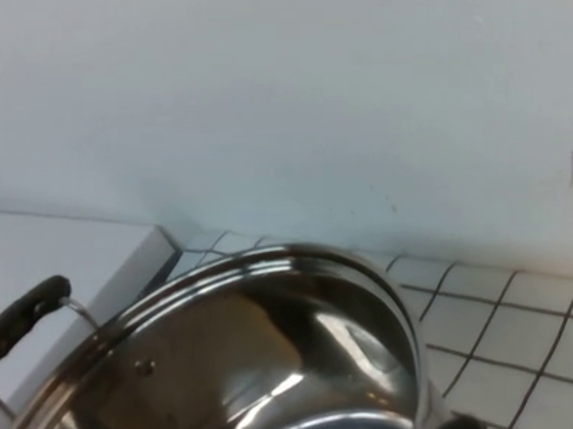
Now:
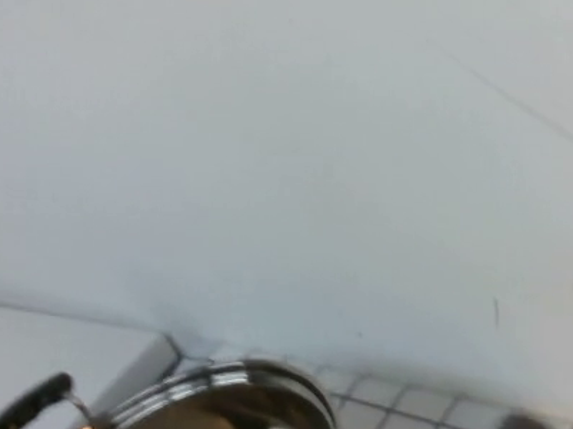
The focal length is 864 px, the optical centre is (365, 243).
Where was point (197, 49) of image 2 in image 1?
out of view
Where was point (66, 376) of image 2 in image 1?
[62, 280]
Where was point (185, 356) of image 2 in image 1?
[184, 250]
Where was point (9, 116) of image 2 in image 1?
out of view
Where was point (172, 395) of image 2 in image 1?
[198, 289]
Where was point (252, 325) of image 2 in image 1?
[263, 208]
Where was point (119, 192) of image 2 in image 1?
[95, 61]
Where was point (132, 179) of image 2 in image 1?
[110, 42]
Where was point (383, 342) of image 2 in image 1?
[424, 215]
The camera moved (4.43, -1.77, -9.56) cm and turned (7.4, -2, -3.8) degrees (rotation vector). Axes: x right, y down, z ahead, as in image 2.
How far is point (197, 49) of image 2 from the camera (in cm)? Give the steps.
Same point in image 1: out of view, so can't triangulate
Depth ~ 55.5 cm
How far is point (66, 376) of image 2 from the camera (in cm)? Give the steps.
Same point in image 1: (62, 280)
Lens distortion: small
Corrected for the turn = (62, 280) rotated by (-7.4, 2, 3.8) degrees = (86, 373)
Shift in x = 86 - 66 = 20 px
Pixels from centre = 86 - 365 = -279 px
Depth = (focal length * move right - pixels from centre * move ahead) / shift = (864 * 4.43 - (-279) * (-9.56)) / 20 = (3827.52 - 2667.24) / 20 = 1160.28 / 20 = 58.0 cm
